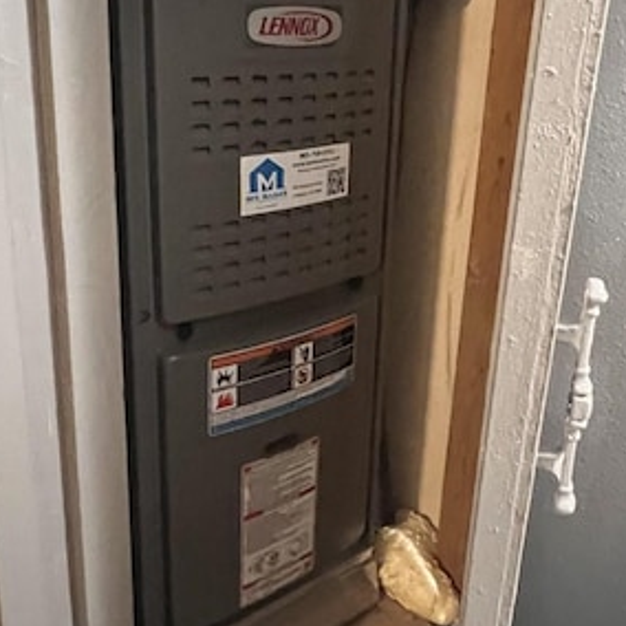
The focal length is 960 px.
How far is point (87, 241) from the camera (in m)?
0.85
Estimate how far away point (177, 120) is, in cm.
113.4
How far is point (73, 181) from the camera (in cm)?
82.8
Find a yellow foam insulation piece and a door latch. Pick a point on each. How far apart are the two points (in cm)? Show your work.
Yellow foam insulation piece: at (415, 569), depth ≈ 158.7 cm
Door latch: at (576, 395), depth ≈ 86.8 cm
Offset across the image ≈ 41.5 cm
Depth offset = 158.7 - 86.8 = 71.9 cm
Straight-line distance = sqrt(offset across the image^2 + depth offset^2) = sqrt(41.5^2 + 71.9^2) = 83.0 cm
